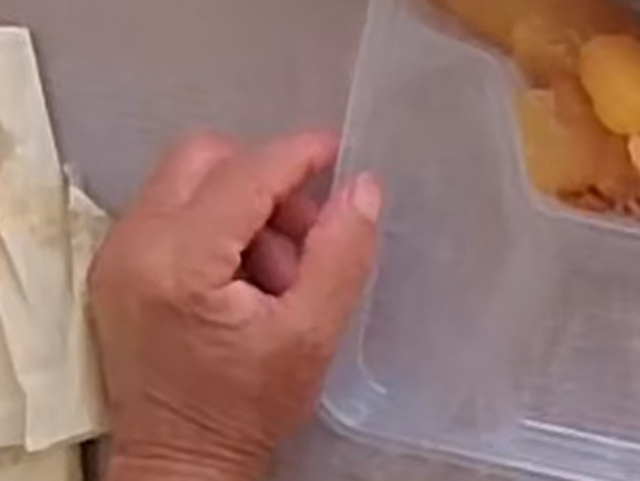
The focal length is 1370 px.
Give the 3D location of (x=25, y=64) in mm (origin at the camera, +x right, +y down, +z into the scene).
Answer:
(-99, -59, 485)

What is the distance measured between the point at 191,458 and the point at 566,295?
0.13 meters

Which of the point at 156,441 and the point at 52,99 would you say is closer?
the point at 156,441

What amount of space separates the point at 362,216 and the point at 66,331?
107 mm

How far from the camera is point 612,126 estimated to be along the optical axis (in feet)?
1.38

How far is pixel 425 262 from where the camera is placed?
18.19 inches

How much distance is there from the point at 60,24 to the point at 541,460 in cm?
22.4

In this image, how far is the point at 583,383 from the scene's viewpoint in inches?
17.69

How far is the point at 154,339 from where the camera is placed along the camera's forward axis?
1.365 feet

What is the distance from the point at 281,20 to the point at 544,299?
13.1 cm

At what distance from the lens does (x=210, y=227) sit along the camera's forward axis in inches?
16.57

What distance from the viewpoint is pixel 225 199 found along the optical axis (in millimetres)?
428

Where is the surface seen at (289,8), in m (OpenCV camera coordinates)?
(-0.010, -0.079, 0.477)

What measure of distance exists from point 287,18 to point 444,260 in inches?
3.90

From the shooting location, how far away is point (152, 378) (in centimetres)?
42.1

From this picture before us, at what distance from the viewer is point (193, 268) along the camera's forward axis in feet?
1.36

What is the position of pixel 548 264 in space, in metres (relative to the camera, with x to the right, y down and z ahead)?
(0.075, 0.008, 0.447)

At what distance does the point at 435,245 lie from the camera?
460mm
